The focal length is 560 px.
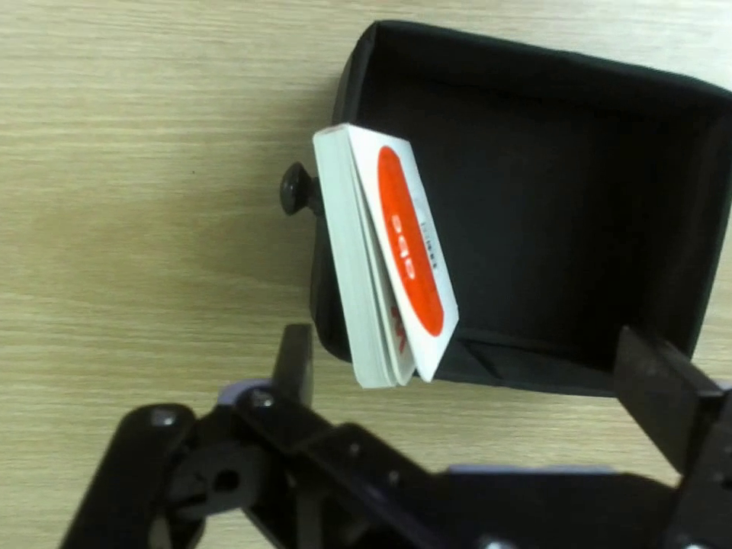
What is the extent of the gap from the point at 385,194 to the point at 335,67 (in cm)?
11.8

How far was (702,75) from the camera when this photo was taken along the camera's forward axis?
0.31 meters

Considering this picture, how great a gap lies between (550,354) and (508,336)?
0.93 inches

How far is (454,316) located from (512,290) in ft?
0.17

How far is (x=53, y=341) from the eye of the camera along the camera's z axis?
28.7cm

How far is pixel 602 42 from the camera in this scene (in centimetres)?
29.8

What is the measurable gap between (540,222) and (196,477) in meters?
0.24

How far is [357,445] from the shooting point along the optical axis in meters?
0.09

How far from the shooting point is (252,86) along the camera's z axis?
281 mm

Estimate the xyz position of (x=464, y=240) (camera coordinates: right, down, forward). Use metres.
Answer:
(0.053, -0.018, 0.301)

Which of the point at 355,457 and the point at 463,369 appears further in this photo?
the point at 463,369

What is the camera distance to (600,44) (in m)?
0.30

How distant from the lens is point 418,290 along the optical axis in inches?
8.13

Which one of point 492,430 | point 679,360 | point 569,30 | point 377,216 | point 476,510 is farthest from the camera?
point 492,430

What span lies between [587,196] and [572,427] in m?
0.13

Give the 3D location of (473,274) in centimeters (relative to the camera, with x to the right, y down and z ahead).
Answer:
(5.8, 0.0, 30.4)

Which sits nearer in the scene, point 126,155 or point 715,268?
point 715,268

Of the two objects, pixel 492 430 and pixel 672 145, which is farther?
pixel 492 430

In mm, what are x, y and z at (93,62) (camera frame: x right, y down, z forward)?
(-132, -103, 272)

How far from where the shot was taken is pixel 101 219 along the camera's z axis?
28.2 centimetres

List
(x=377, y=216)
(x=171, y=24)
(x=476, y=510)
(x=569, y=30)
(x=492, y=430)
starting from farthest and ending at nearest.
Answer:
(x=492, y=430) → (x=569, y=30) → (x=171, y=24) → (x=377, y=216) → (x=476, y=510)

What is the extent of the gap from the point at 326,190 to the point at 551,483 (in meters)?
0.12

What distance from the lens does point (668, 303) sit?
0.27m
